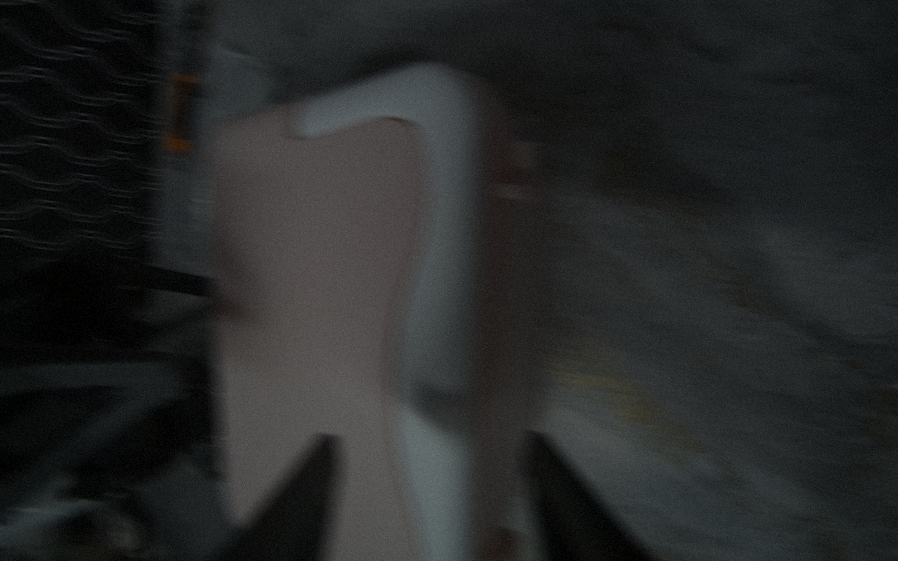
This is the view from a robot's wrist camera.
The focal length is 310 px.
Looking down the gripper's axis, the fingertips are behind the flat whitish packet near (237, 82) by 36 cm.
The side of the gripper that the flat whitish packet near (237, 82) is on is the left.
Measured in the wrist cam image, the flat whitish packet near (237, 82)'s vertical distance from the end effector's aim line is 11 cm up.
